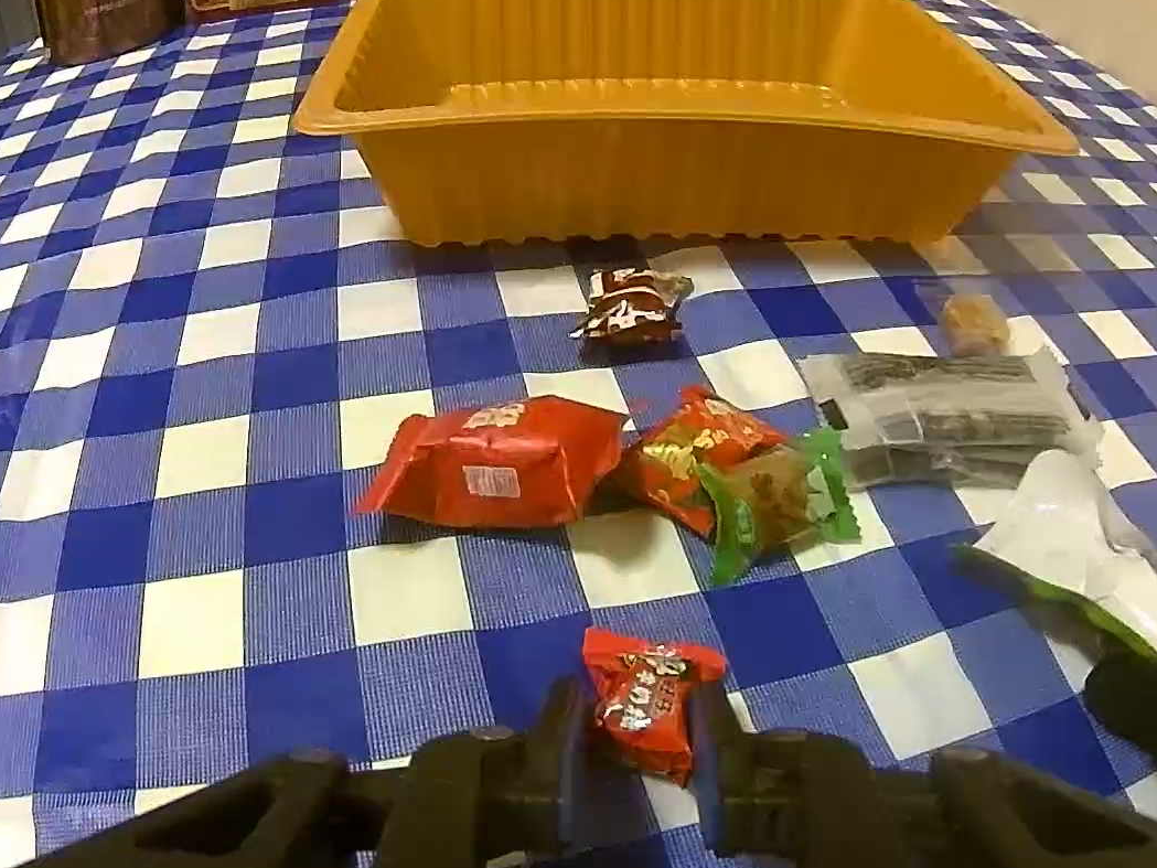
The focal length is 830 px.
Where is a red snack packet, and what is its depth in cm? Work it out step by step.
Position in the image: (513, 463)
Endpoints: (385, 461), (616, 461)
Apparent size = 616 - 385 = 231 px
Real size ≈ 5.5 cm
Distance from the camera = focal length * real size / apparent size = 830 * 5.5 / 231 = 19.8 cm
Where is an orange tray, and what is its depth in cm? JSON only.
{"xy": [556, 75], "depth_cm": 38.7}
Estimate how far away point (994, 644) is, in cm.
19.3
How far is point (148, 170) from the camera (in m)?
0.310
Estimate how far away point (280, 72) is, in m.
0.388
